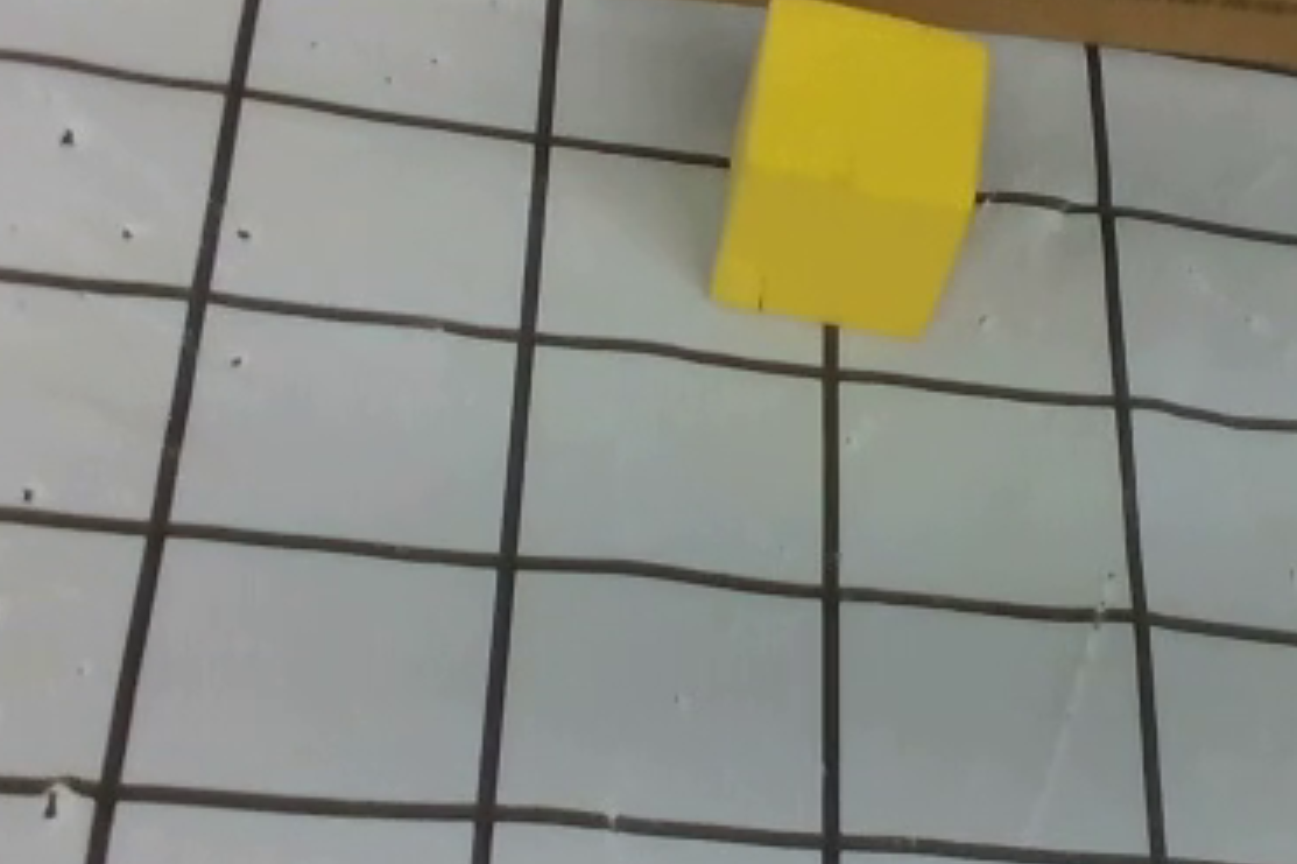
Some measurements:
Would cropping away the left half of the photo leave the yellow cube at (x=865, y=113) in it?
yes
Scanning sideways across the image, starting from which edge, left or right, would the yellow cube at (x=865, y=113) turn up sooner?
right
